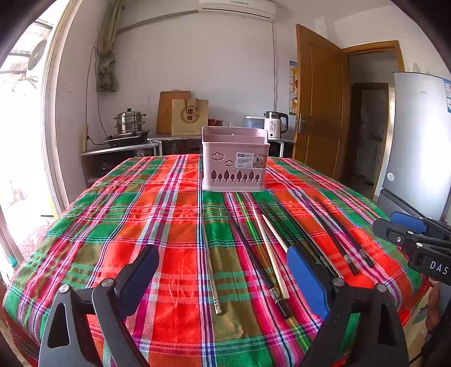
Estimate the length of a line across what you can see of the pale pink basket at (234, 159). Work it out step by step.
True size ≈ 13.8 cm
Edge pixels: (203, 159), (266, 159)
Apparent size = 266 - 203 = 63 px
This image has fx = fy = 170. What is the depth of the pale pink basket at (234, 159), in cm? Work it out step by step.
Distance from the camera = focal length * true size / apparent size = 170 * 13.8 / 63 = 37.2 cm
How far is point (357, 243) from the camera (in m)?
0.212
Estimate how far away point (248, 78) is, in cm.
147.0
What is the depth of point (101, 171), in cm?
127.3
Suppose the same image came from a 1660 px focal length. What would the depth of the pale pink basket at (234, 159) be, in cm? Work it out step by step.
Distance from the camera = focal length * true size / apparent size = 1660 * 13.8 / 63 = 363.6 cm
